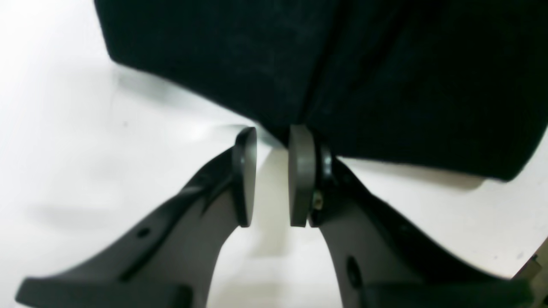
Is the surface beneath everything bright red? No, it's white.
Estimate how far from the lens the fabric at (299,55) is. 108 mm
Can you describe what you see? My two dark gripper fingers are at the edge of a piece of black fabric on a white surface.
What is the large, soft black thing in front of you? A piece of fabric
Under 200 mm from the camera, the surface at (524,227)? yes
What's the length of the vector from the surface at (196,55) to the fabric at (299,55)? 47 mm
